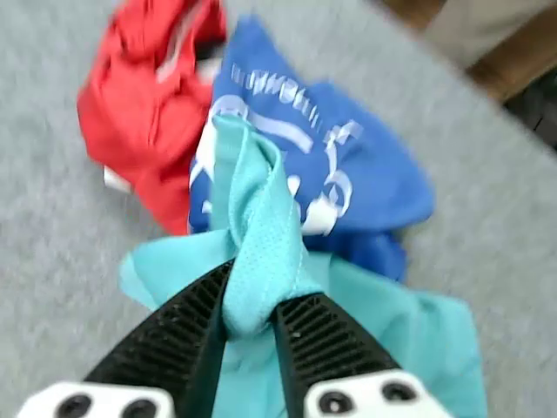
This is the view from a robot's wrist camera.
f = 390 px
- Depth order question: does the point at x=57, y=275 come after the point at x=429, y=120 going away from the camera? Reply YES or NO.
- NO
- Work out how far the point at x=117, y=209 is from the camera's viewpoint. [centimetres] Tell me briefly.
- Looks like 32.7 centimeters.
- Is the gap between the camera and the point at x=86, y=120 smaller than 50 centimeters? Reply YES or NO.
- YES
- farther from camera: the point at x=382, y=30 or the point at x=29, y=189? Tell me briefly.
- The point at x=382, y=30 is further.
- Along the viewing direction, how far away is the red shirt at x=144, y=112? [centimetres] Tell me briefly.
- The depth is 29.7 centimeters.
- How much distance lies between the red shirt at x=144, y=112 and the point at x=86, y=120, point to point? [centimetres] Tell me briefly.
- The distance is about 4.9 centimeters.
